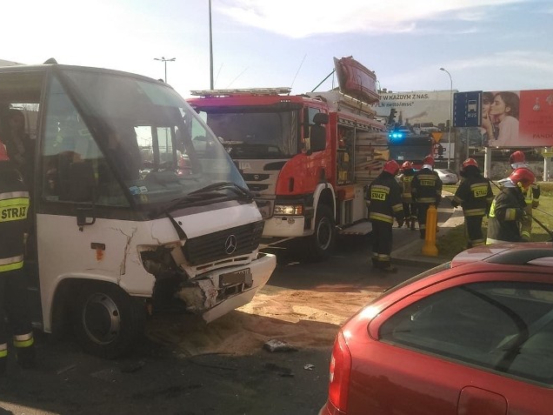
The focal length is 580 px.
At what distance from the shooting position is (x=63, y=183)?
15.4 feet

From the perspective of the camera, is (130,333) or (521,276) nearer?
(521,276)

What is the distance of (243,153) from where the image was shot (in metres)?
9.10

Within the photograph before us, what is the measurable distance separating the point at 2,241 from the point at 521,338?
370cm

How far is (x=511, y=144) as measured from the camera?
5220cm

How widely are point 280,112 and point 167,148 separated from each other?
3742 mm

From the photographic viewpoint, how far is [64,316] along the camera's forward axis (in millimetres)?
4952

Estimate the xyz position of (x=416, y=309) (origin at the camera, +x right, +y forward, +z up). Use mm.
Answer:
(612, 2576, -445)

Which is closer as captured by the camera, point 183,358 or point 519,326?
point 519,326

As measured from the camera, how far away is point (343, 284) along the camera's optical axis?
8.13 meters

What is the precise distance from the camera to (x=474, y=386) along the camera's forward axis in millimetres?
2222

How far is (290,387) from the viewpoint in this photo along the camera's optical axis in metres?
4.44

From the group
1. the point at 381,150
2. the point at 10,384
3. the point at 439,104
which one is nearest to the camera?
the point at 10,384

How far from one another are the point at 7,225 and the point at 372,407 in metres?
3.22

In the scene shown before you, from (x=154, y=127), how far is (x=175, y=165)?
1.33 feet

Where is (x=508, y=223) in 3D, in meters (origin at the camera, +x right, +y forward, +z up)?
(2.46, 6.30, -0.17)

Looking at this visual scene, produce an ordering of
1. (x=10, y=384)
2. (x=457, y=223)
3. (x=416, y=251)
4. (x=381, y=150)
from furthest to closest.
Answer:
(x=457, y=223)
(x=381, y=150)
(x=416, y=251)
(x=10, y=384)

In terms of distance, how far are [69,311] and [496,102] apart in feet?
172

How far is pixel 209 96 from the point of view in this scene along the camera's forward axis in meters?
9.69

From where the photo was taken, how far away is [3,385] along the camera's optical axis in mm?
4365

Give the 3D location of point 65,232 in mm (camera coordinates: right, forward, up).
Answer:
(-1726, 4694, -207)

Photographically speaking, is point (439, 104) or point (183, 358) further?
point (439, 104)

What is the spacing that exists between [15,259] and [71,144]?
1016 millimetres
